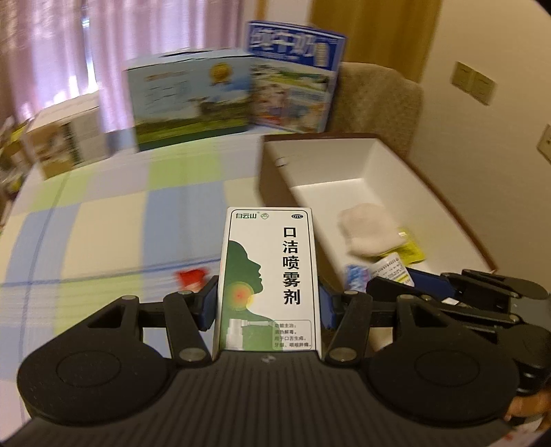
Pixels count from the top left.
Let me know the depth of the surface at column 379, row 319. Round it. 9 cm.
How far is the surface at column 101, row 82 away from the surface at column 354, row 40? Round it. 129 cm.
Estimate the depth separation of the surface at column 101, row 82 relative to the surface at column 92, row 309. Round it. 78 cm.
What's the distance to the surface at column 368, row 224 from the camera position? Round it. 36 cm.
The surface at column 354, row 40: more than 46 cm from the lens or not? Yep.
